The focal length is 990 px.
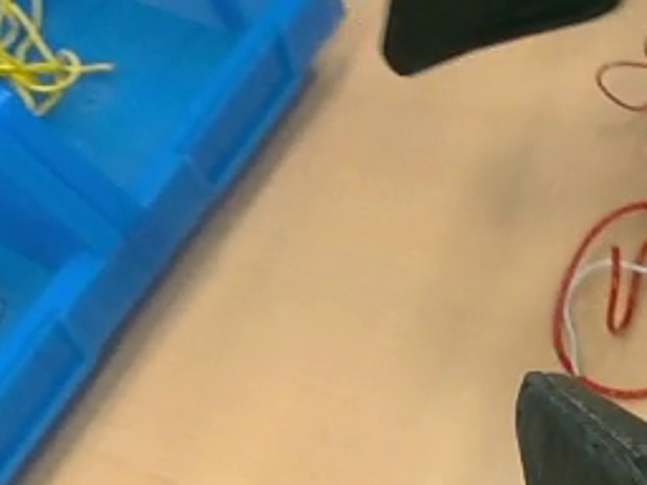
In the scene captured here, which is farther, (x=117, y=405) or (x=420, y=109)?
(x=420, y=109)

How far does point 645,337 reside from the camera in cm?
36.4

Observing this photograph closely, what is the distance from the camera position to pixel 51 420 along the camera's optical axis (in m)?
0.378

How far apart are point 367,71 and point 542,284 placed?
141 mm

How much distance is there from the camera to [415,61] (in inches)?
11.73

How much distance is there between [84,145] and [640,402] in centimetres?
28.4

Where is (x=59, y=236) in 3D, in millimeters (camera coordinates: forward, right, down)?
(383, -103, -2)

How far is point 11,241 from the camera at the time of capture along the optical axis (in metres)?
0.444

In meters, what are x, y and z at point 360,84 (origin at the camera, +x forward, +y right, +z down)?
(0.465, 0.017, -0.073)

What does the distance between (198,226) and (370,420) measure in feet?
0.413

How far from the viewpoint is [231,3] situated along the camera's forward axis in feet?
1.568

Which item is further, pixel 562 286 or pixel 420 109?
pixel 420 109

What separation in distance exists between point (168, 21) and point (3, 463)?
250 millimetres

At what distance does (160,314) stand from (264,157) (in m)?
0.088

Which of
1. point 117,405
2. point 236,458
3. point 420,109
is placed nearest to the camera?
point 236,458

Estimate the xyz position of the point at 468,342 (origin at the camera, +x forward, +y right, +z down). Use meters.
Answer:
(0.380, 0.055, 0.038)

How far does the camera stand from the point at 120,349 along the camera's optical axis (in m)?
0.416

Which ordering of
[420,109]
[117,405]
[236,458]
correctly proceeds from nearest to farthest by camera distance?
[236,458]
[117,405]
[420,109]

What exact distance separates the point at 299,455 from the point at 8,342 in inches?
4.60

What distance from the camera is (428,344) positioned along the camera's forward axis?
38.3cm

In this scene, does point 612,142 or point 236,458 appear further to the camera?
point 612,142

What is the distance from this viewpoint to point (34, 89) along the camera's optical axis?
481 millimetres

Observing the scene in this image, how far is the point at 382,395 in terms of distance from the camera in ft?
1.234
